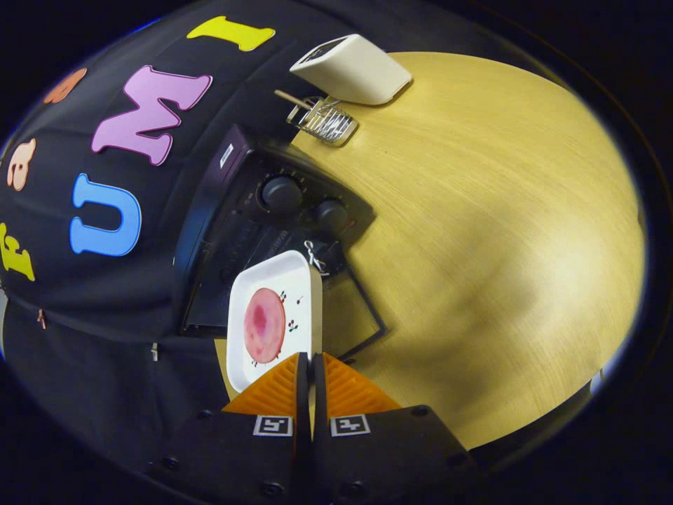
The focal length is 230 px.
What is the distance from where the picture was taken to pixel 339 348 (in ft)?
0.964

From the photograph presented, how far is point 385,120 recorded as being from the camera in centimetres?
32.7

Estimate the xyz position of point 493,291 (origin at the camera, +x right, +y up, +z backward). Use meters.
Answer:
(0.154, -0.041, -0.183)

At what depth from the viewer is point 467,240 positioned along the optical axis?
0.213 metres

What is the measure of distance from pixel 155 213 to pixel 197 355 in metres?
0.602

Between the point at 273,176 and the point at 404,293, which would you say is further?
the point at 404,293

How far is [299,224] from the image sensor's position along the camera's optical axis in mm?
245

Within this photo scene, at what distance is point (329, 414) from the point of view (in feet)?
0.237

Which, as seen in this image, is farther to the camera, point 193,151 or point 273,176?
point 193,151

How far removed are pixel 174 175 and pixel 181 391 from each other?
817 millimetres

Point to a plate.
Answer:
(301,280)

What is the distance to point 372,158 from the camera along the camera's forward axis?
33.2 cm

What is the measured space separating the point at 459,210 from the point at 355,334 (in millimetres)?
216

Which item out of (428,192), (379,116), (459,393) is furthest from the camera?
(379,116)

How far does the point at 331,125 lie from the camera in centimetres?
35.1

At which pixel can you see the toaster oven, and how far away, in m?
[273, 210], 0.207 m

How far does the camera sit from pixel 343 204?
25.5 cm

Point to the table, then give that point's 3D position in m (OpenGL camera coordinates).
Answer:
(491, 231), at (0.159, 0.026, -0.196)

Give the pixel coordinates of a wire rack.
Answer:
(324, 120)

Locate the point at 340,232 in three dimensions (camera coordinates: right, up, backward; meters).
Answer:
(0.005, 0.028, -0.277)

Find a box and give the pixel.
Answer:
(352,69)

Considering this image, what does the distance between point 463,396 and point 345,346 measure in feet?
0.578
